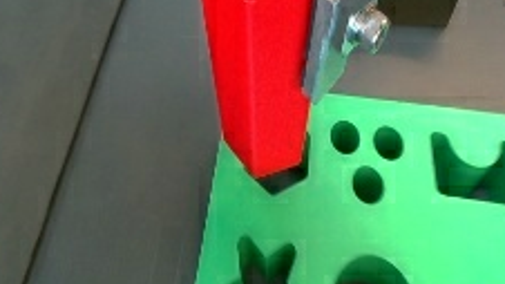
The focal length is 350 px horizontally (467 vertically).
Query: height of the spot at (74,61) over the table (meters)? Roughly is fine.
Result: 0.02m
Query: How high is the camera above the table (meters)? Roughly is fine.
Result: 0.28m
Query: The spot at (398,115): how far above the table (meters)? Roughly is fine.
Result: 0.05m
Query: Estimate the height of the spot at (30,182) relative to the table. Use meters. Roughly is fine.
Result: 0.02m
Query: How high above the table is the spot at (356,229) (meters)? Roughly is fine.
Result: 0.05m
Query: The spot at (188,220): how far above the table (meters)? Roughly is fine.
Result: 0.00m
